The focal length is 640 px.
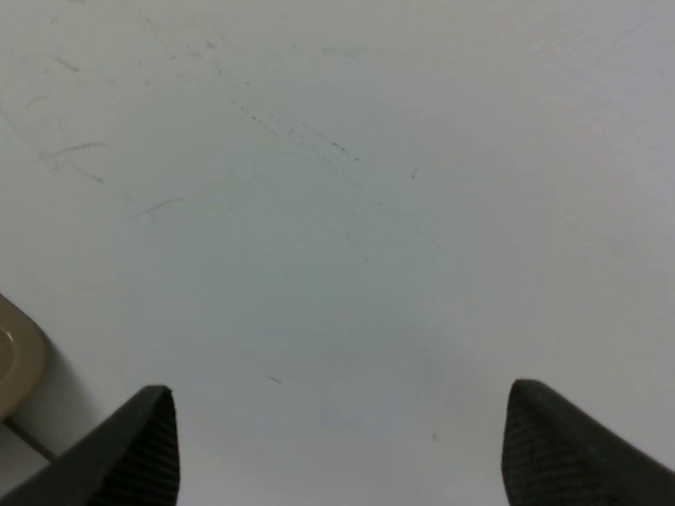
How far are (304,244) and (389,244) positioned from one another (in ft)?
0.11

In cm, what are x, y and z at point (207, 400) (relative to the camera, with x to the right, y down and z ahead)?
(-6.1, 7.0, 29.8)

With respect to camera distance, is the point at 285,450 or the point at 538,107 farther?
the point at 285,450

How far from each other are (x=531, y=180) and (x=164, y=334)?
17.5 cm

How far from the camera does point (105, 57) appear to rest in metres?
0.23

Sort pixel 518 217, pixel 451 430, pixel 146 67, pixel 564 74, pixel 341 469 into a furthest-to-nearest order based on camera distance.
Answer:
pixel 341 469 → pixel 451 430 → pixel 146 67 → pixel 518 217 → pixel 564 74

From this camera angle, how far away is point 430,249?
0.700ft

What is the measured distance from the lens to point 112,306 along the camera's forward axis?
0.29 m

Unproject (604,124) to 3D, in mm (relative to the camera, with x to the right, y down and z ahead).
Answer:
(72, -35, 176)

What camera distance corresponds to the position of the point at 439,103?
0.623 feet

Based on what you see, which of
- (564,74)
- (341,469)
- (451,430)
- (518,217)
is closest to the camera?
(564,74)

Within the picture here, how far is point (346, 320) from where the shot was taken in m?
0.24

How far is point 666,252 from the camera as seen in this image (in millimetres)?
185

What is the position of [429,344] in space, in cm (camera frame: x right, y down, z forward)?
(3.3, 3.3, 23.2)

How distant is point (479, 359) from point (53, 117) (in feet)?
0.61

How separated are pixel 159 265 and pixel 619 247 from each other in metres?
0.17

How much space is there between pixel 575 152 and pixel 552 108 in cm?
1.4

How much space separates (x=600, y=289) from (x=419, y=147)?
0.07m

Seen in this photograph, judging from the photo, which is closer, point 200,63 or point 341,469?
point 200,63

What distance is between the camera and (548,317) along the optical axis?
209 mm

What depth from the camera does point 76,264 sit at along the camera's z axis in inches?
11.19

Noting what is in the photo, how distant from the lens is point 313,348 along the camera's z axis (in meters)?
0.26
